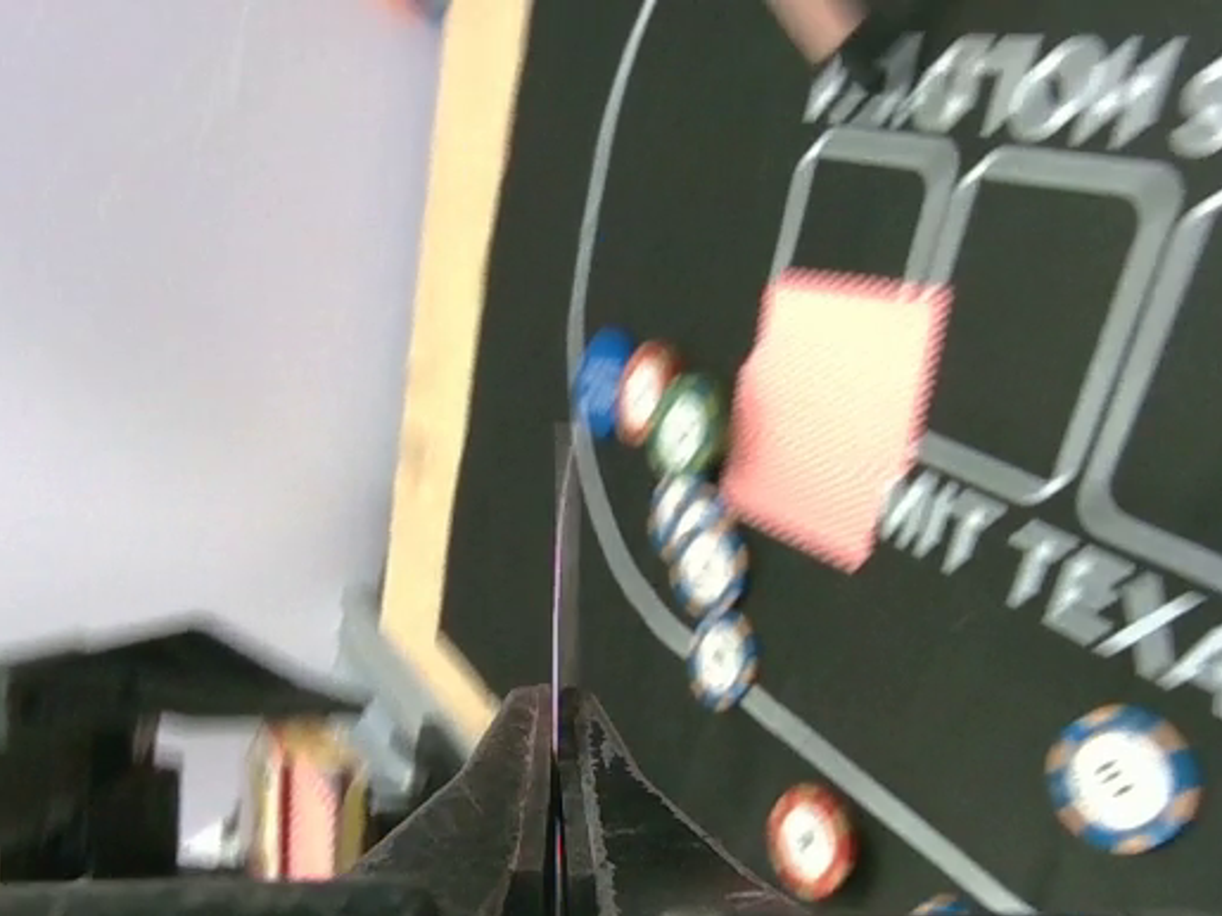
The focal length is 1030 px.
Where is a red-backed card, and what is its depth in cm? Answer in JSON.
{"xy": [853, 331], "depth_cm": 37.5}
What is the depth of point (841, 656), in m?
0.390
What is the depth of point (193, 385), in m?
0.740
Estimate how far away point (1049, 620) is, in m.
0.312
